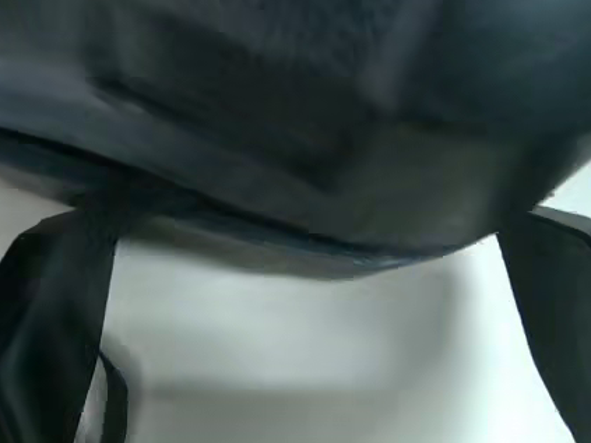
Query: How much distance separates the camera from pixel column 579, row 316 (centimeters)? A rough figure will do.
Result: Estimated at 8 centimeters.
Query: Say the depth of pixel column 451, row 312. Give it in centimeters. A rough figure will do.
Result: It's roughly 11 centimeters from the lens.
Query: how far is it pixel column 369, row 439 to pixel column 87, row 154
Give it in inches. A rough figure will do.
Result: ~3 inches
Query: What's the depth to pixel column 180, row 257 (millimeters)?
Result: I'd estimate 103 millimeters.
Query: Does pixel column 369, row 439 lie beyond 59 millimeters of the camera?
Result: Yes.
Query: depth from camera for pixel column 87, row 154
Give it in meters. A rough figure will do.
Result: Its depth is about 0.08 meters.
